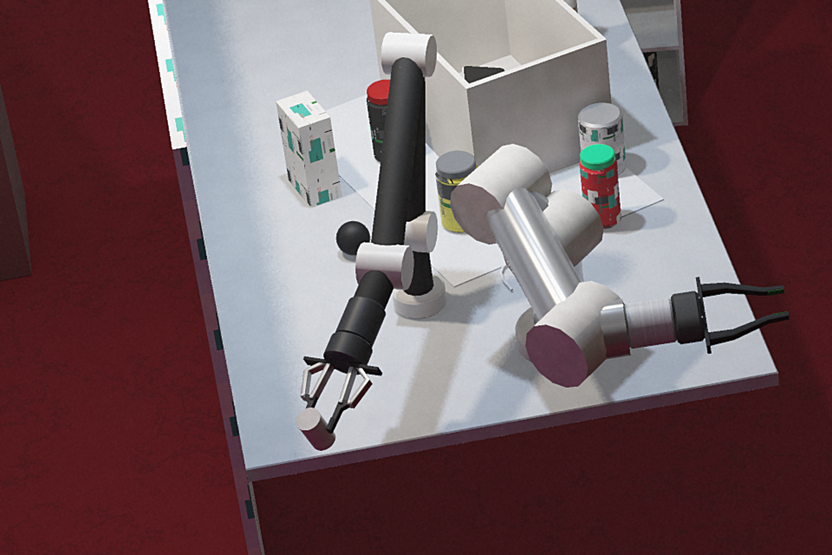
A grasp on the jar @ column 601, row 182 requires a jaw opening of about 0.06 m.
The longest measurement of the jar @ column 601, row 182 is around 0.14 m.
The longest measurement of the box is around 0.19 m.
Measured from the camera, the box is 4.92 m away.
